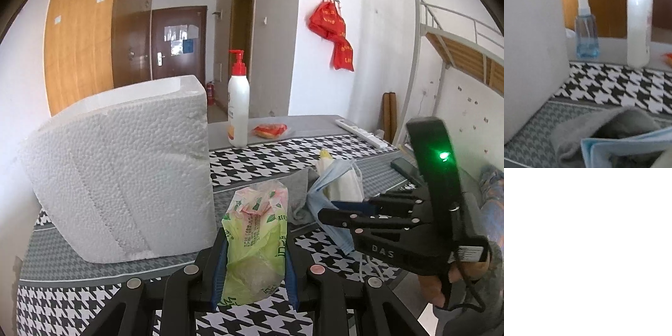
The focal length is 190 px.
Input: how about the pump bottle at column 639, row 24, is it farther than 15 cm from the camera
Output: yep
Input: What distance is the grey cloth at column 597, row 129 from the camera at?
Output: I'd estimate 13.1 cm.
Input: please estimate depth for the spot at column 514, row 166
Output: About 16.7 cm.
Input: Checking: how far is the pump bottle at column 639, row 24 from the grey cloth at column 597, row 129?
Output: 21.0 cm or so.
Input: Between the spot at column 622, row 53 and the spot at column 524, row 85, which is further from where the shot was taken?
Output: The spot at column 622, row 53 is farther.
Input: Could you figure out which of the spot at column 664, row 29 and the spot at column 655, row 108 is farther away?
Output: Looks like the spot at column 664, row 29.
